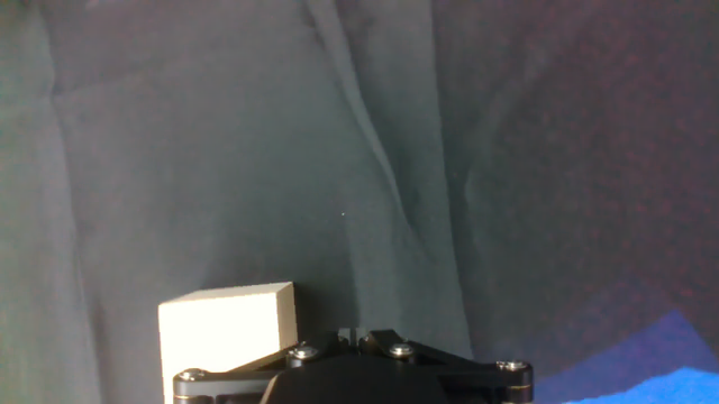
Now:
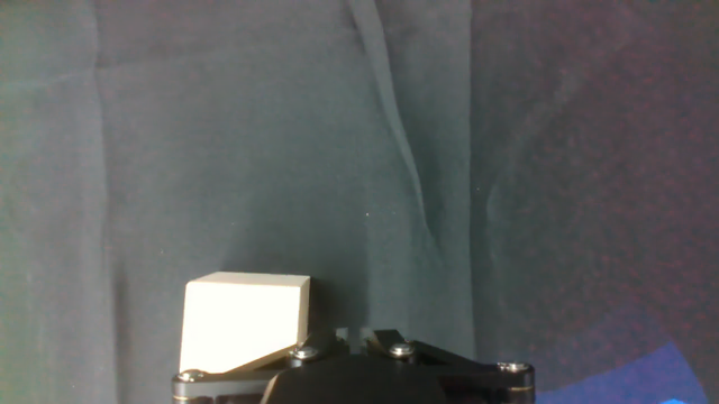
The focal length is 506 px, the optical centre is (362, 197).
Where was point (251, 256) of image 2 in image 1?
[229, 269]
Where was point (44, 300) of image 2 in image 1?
[22, 337]
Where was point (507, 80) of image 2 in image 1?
[472, 61]
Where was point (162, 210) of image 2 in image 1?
[133, 232]
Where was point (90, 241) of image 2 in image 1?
[62, 272]
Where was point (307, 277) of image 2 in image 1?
[288, 283]
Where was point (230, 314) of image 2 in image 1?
[206, 330]
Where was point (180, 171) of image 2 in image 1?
[147, 190]
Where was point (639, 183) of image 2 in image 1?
[619, 152]
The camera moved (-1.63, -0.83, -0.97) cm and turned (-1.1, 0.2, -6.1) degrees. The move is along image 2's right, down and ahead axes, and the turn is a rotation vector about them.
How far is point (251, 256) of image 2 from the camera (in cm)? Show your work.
Same point in image 1: (229, 269)
Lens distortion: small
With the camera's turn undone = (229, 269) rotated by (1.1, -0.2, 6.1) degrees = (221, 245)
Shift in x = 221 - 251 = -30 px
Pixels from centre = 221 - 362 = -141 px
Depth = (focal length × move right - pixels from centre × move ahead) / shift = (506 × (-1.63) - (-141) × (-0.97)) / (-30) = (-824.78 - 136.77) / (-30) = -961.55 / (-30) = 32.1 cm
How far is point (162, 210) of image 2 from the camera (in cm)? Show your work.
Same point in image 1: (133, 232)
Lens distortion: small
With the camera's turn undone = (133, 232) rotated by (1.1, -0.2, 6.1) degrees = (129, 198)
Shift in x = 129 - 162 = -33 px
Pixels from centre = 129 - 362 = -233 px
Depth = (focal length × move right - pixels from centre × move ahead) / shift = (506 × (-1.63) - (-233) × (-0.97)) / (-33) = (-824.78 - 226.01) / (-33) = -1050.79 / (-33) = 31.8 cm
